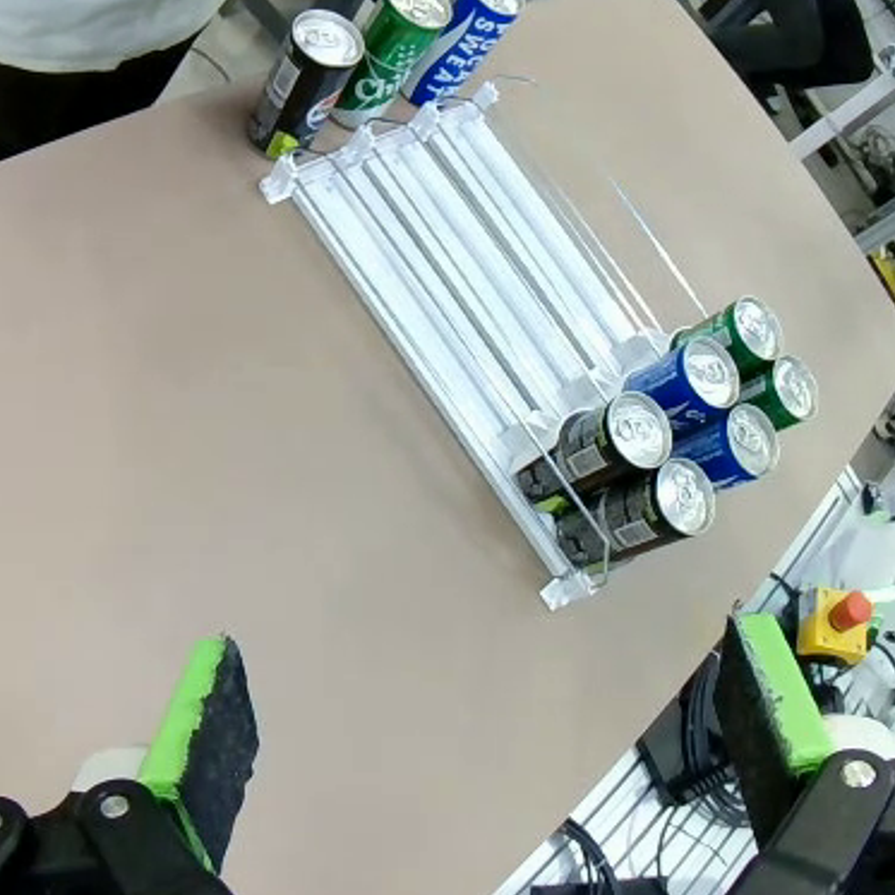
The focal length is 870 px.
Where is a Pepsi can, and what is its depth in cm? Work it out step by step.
Position in the image: (694, 385)
Endpoints: (667, 355), (709, 422)
Span in pixels = √((709 - 667)² + (422 - 355)²) = 79 px
Actual span ≈ 5.4 cm
Depth = focal length × actual span / span in pixels = 870 × 5.4 / 79 = 59.5 cm
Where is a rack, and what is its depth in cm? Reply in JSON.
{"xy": [481, 269], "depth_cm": 68.3}
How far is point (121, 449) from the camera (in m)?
0.513
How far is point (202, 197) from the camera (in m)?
0.599
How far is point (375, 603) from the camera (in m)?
0.554
